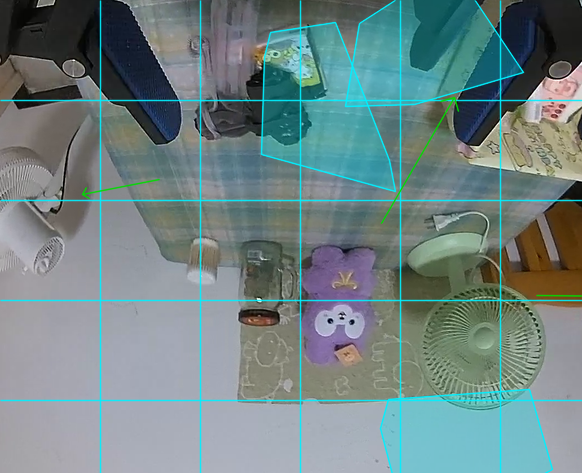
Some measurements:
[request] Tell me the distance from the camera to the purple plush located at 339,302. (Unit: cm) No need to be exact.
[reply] 58
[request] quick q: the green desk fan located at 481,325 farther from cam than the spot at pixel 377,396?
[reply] nope
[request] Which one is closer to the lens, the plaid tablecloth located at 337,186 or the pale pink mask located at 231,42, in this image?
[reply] pale pink mask
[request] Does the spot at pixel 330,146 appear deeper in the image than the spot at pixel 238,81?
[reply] yep
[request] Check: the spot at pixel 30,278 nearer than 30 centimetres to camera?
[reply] nope
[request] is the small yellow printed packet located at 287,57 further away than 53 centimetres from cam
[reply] nope
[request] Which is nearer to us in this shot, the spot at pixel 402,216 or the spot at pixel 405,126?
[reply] spot at pixel 405,126
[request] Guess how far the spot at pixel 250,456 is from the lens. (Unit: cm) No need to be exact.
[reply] 54
